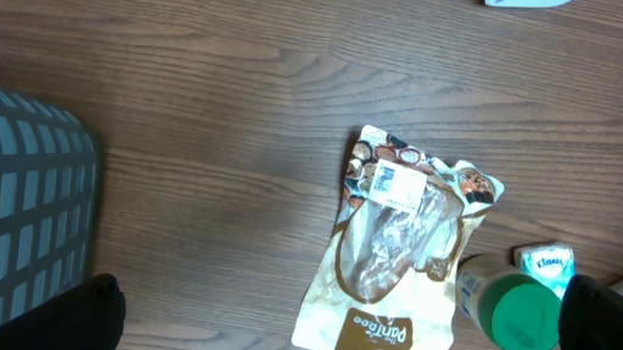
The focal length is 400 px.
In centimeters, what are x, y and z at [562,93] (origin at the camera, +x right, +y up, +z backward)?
(26.1, 8.5, -39.9)

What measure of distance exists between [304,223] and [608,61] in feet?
1.180

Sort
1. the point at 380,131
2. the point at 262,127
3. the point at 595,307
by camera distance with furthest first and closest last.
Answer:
the point at 262,127 > the point at 380,131 > the point at 595,307

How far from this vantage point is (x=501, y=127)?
0.400m

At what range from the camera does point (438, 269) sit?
39.5 centimetres

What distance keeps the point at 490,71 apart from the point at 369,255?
222mm

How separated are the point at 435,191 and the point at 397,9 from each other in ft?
0.602

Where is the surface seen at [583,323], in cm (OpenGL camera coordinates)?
(5.9, -3.2, -8.5)

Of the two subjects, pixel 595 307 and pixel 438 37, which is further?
pixel 438 37

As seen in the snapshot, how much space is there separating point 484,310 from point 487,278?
0.029 metres

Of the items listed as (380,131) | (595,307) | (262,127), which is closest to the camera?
(595,307)

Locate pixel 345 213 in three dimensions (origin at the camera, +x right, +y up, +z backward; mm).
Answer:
(33, -37, -385)

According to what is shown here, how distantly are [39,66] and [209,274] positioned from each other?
25.5 centimetres

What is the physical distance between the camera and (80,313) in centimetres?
8.0

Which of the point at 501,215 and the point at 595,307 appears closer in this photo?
the point at 595,307

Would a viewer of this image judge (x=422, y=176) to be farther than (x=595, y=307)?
Yes

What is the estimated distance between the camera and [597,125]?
0.404 meters

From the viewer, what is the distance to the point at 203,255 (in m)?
0.397

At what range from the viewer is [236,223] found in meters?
0.396

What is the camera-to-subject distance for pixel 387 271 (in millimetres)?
379

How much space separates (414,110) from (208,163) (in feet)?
0.688

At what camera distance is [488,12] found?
0.389 meters

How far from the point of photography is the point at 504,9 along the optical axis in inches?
15.34
